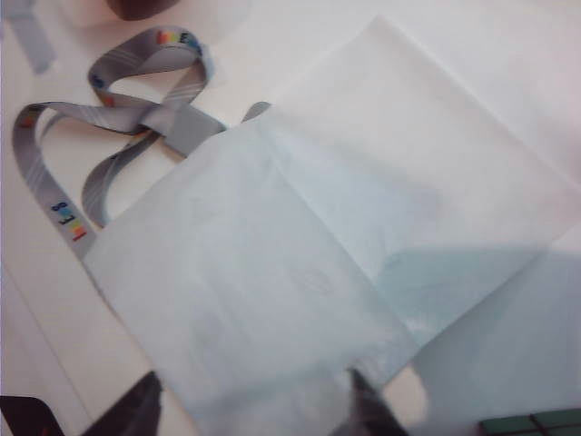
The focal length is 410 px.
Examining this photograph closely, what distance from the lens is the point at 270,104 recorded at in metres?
0.219

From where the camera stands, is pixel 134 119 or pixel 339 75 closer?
pixel 339 75

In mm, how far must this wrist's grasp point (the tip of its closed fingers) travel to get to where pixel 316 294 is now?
94

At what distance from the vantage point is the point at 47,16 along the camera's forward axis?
0.912 ft

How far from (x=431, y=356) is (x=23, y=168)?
0.258 m

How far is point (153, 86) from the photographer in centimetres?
24.3

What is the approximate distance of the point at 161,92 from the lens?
0.241 meters

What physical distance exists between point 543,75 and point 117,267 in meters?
0.228

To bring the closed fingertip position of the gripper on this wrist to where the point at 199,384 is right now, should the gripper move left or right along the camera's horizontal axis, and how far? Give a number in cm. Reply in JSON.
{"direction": "left", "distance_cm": 3.6}

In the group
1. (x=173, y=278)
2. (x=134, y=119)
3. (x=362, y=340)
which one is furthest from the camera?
(x=134, y=119)

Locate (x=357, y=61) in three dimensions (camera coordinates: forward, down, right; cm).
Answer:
(21.0, -7.9, 3.1)

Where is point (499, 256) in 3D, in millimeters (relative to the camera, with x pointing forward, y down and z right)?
(177, 17, 87)

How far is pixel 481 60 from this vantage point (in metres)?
0.193

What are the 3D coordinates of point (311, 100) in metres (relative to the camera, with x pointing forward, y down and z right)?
(0.213, -0.060, 0.008)

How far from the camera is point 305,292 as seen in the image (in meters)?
0.189

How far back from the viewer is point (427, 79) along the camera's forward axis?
198 mm

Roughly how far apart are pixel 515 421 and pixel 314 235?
0.361 ft

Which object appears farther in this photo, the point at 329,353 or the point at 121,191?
the point at 121,191

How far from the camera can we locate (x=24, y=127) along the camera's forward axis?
0.264m

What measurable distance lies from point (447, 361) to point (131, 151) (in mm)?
195

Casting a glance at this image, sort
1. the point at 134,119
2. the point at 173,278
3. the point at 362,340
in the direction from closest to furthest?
the point at 362,340
the point at 173,278
the point at 134,119

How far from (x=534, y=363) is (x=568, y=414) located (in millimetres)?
21

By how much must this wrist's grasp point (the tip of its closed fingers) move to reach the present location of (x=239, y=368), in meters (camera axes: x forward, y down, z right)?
(0.095, 0.033, -0.017)

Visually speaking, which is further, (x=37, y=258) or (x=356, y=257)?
(x=37, y=258)

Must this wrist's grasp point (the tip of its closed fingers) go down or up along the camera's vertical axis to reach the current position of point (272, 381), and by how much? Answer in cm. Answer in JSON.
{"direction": "down", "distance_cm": 3.6}

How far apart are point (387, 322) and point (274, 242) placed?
2.48 inches

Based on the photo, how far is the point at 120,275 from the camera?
0.727 feet
